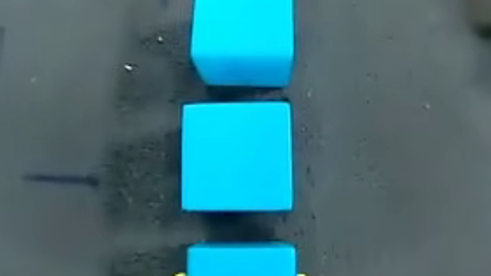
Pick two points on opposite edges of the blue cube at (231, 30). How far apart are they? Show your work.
Physical size: about 3.0 cm
Endpoints: (193, 30), (292, 30)
Size in pixels = 292 - 193 = 99 px
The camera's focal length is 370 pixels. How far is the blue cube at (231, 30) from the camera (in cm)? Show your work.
Distance from the camera = focal length * physical size / size in pixels = 370 * 3.0 / 99 = 11.2 cm
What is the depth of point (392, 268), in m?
0.12
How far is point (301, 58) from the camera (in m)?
0.13
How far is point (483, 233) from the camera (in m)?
0.12
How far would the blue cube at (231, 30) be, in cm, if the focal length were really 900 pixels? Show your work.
Distance from the camera = focal length * physical size / size in pixels = 900 * 3.0 / 99 = 27.3 cm
